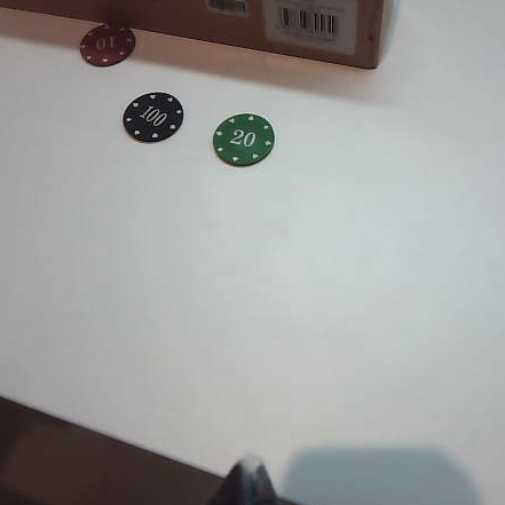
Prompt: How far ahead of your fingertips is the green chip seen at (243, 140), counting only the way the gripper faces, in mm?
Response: 255mm forward.

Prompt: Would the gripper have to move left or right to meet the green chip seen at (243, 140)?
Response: I'd say left.

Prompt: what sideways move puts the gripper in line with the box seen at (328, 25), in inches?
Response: I'd say 0.9in right.

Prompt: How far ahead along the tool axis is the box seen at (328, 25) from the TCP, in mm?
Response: It's 292mm.

